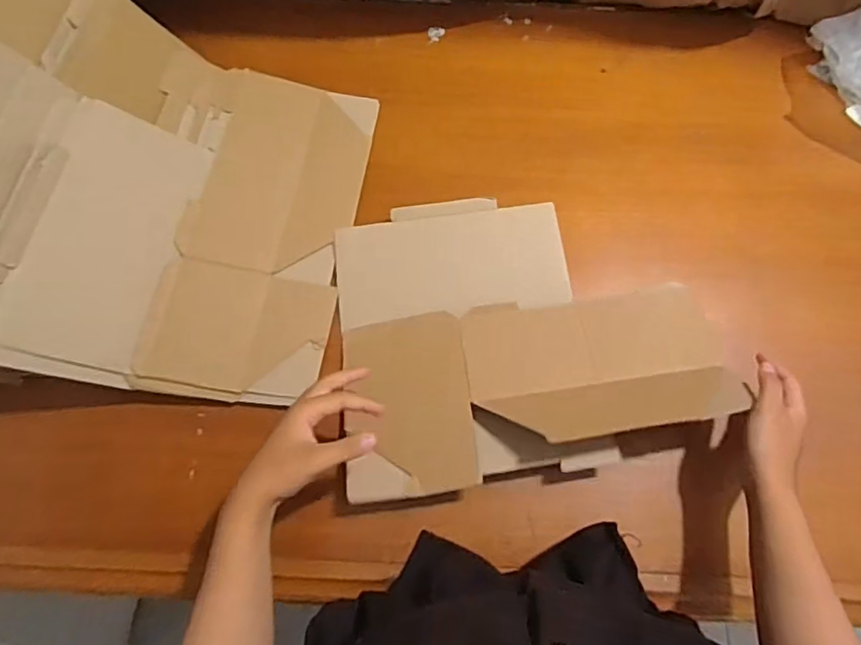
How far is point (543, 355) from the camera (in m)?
0.569
